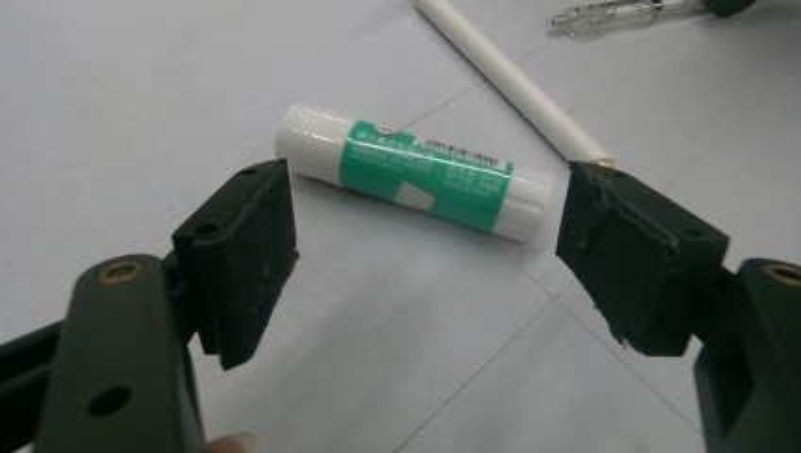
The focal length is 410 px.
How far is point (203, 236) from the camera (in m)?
0.07
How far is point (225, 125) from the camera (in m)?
0.18
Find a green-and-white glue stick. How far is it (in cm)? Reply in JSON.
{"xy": [416, 170], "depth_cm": 13.7}
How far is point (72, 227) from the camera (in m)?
0.15
